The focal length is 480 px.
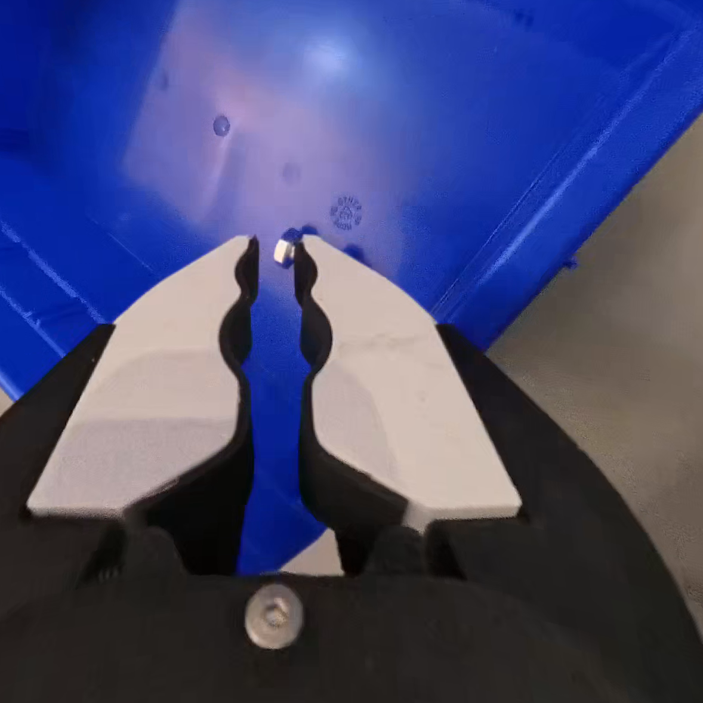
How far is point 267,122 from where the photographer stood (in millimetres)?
204

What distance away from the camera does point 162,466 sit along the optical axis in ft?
0.221

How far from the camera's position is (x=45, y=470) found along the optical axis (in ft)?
0.211

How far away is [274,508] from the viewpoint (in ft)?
0.645

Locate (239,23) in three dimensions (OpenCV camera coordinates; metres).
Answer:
(-0.050, -0.149, 0.193)

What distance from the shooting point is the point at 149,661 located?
0.048 metres

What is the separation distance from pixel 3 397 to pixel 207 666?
1.926 feet

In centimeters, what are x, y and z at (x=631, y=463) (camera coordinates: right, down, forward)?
(10.2, 3.9, 20.7)

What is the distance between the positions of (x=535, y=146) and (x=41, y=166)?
27.2 centimetres

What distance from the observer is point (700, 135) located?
0.163 metres

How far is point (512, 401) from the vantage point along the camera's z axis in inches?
3.33

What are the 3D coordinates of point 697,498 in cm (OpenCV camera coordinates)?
(12.1, 4.9, 20.4)

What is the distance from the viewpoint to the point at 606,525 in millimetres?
71

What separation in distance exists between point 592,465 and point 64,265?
23.8 cm

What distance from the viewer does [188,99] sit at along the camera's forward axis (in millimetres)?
213

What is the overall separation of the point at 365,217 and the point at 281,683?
0.180 m
